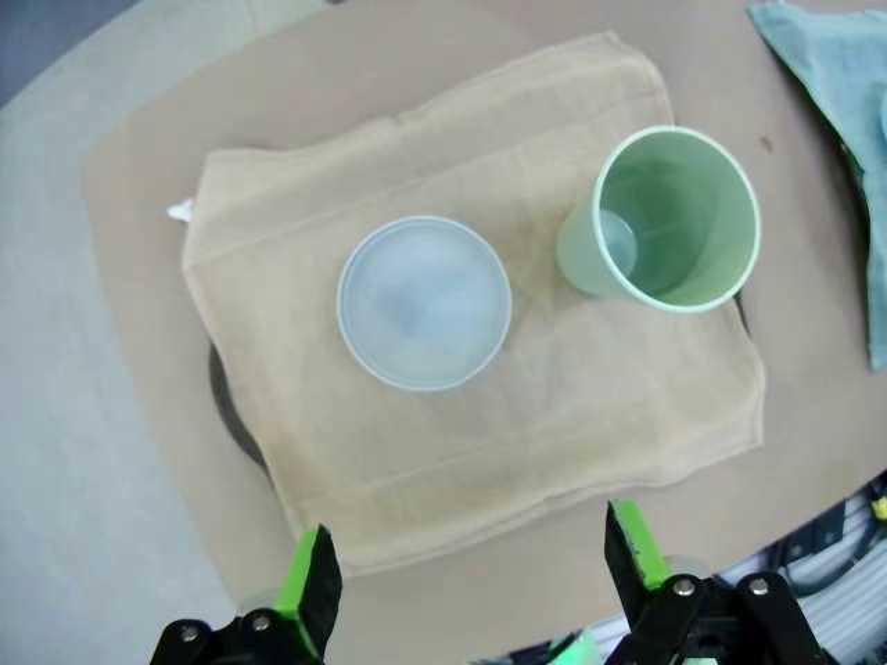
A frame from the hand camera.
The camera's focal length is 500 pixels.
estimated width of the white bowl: 12.0 centimetres
